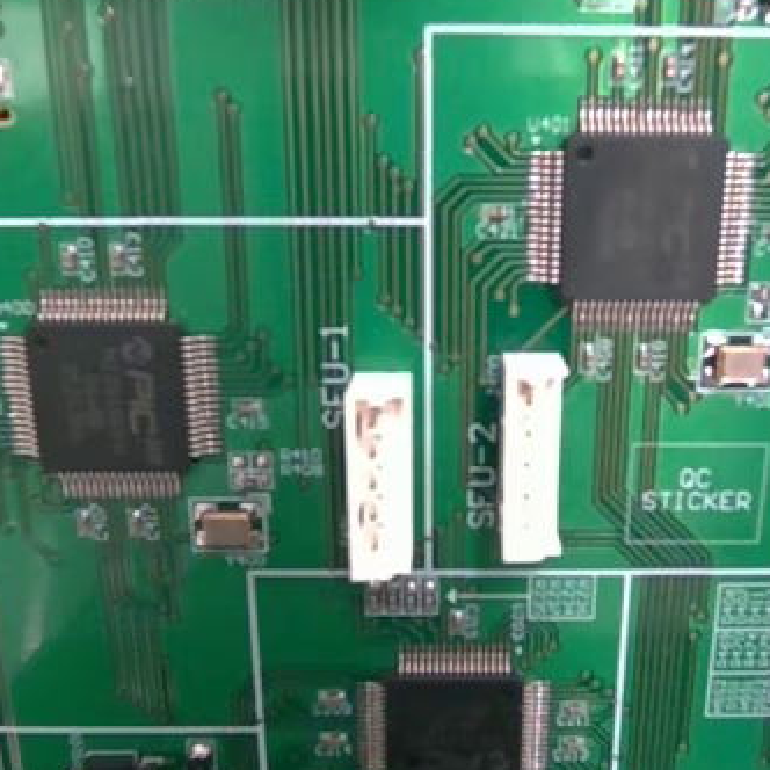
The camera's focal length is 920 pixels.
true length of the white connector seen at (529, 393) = 0.013 meters
